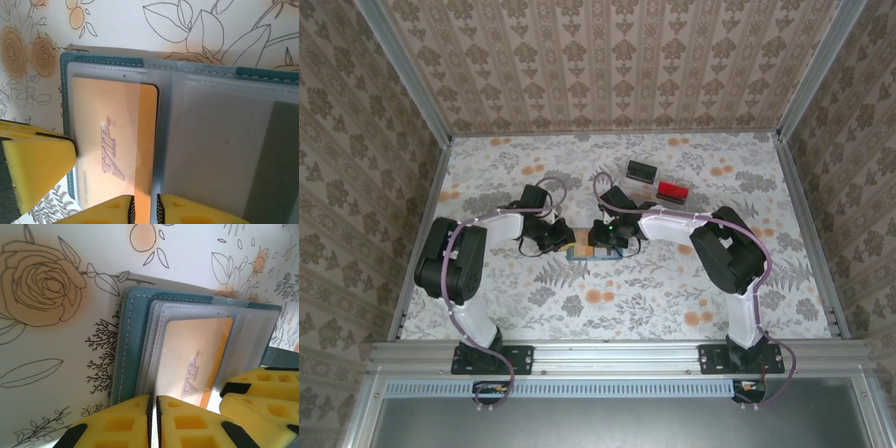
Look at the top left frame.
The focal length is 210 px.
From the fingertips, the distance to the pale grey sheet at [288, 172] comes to 6 cm.
